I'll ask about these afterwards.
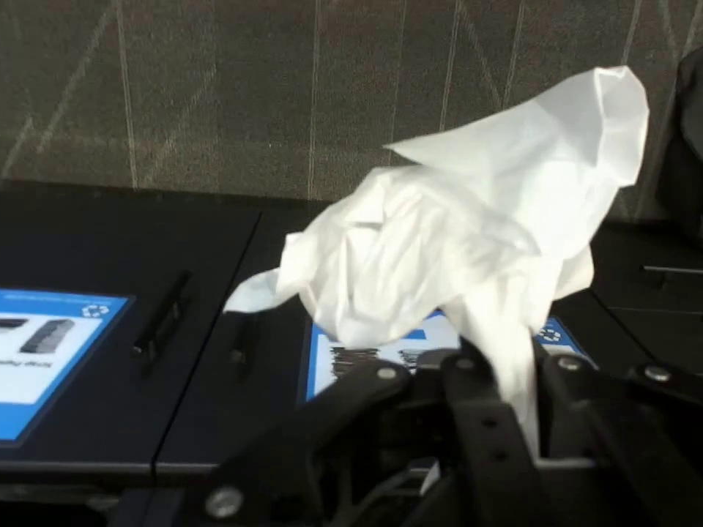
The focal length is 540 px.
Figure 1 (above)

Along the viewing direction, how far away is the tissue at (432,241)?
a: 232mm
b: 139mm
b
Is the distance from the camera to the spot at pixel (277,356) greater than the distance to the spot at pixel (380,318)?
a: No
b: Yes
b
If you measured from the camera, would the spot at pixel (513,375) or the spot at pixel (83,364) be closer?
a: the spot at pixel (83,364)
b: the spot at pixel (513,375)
b
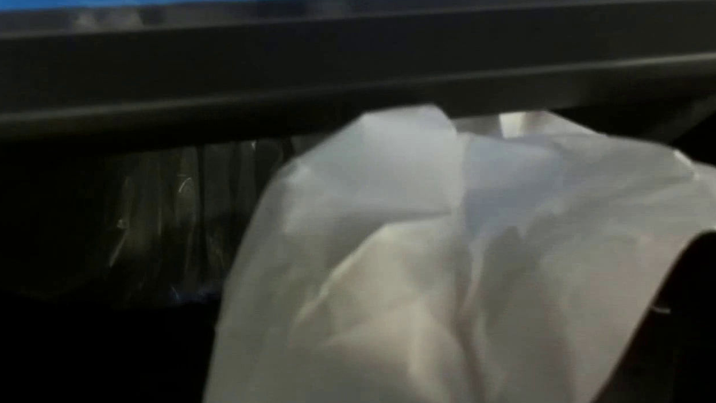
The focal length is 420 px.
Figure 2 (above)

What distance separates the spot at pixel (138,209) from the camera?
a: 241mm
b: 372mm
b
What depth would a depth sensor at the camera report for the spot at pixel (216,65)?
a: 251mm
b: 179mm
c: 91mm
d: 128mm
c
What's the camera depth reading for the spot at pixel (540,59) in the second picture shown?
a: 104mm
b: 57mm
a
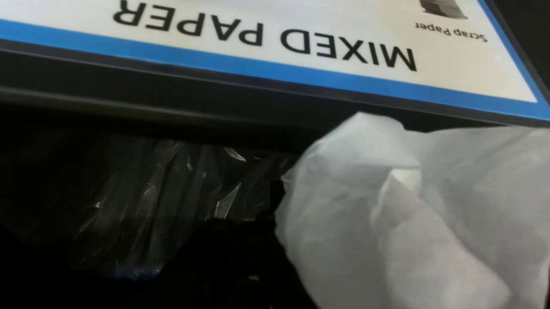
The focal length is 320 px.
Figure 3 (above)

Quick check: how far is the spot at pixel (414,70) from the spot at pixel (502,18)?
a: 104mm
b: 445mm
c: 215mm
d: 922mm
a
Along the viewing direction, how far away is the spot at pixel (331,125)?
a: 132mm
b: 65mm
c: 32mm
a
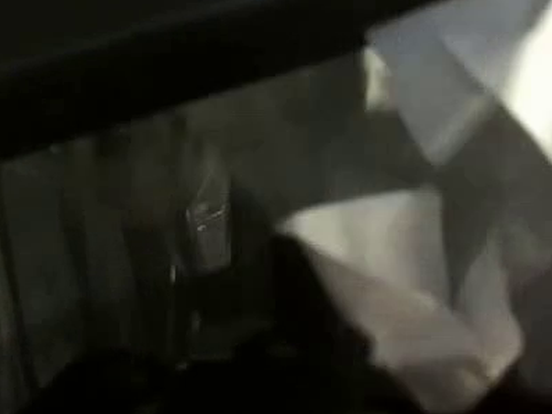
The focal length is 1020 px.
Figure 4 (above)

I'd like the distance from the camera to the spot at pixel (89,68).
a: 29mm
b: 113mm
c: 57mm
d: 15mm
b
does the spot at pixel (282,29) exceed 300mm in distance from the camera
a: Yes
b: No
b
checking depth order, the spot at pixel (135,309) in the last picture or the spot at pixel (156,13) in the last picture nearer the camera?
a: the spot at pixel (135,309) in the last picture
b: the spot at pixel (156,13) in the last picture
b
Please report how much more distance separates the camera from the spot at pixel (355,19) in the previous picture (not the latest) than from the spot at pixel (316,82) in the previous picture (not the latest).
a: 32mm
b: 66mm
a
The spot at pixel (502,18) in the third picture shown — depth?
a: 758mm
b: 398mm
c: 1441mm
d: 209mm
d
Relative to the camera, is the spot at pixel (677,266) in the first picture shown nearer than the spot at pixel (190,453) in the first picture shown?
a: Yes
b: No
b
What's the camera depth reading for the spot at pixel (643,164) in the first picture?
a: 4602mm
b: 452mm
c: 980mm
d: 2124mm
c
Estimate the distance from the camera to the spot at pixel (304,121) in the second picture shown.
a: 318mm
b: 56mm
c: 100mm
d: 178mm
c
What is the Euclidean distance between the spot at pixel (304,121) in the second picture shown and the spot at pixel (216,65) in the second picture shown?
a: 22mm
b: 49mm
a
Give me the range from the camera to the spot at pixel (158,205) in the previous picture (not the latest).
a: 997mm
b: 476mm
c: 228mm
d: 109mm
b
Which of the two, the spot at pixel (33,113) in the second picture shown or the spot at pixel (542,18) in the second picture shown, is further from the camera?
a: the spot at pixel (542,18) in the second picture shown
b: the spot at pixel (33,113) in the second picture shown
a
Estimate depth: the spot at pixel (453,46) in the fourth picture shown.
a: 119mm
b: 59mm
a
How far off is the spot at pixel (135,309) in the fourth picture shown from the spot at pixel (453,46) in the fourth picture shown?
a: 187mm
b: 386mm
b
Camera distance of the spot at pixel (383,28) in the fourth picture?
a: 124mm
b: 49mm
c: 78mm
a
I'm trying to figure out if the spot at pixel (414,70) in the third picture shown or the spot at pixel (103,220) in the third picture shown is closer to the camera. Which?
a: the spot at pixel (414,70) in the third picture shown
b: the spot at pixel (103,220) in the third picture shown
a
